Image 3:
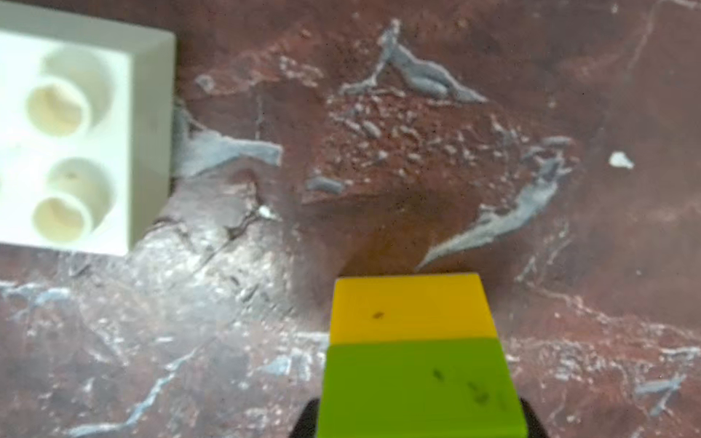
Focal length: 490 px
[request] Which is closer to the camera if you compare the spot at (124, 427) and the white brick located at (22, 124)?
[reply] The white brick located at (22, 124) is nearer the lens.
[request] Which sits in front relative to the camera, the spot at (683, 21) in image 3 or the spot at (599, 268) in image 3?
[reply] Going with the spot at (683, 21) in image 3.
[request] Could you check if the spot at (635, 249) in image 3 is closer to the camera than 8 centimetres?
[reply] No
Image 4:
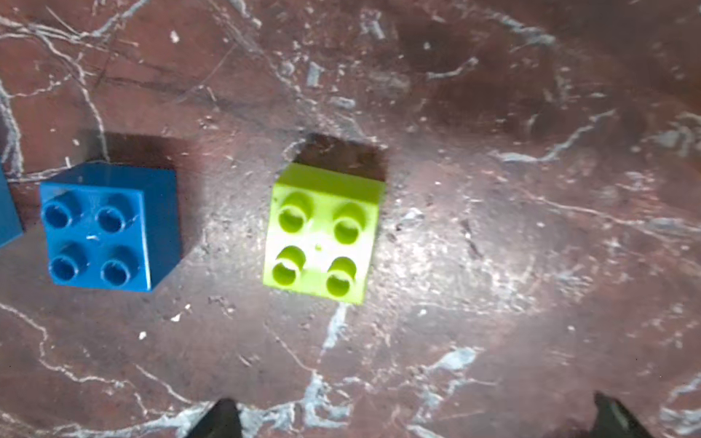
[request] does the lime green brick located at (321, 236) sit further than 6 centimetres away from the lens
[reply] Yes
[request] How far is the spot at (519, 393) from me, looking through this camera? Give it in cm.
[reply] Roughly 18.2 centimetres.
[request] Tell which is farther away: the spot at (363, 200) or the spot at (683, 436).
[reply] The spot at (683, 436), I'd say.
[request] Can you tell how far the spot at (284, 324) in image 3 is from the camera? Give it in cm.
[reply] The depth is 11.7 centimetres.
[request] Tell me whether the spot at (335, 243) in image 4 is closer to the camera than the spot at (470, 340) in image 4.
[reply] Yes
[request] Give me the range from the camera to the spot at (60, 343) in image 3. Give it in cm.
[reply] 12.0 centimetres from the camera.
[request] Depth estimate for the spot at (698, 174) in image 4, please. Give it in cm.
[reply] 14.1 centimetres from the camera.
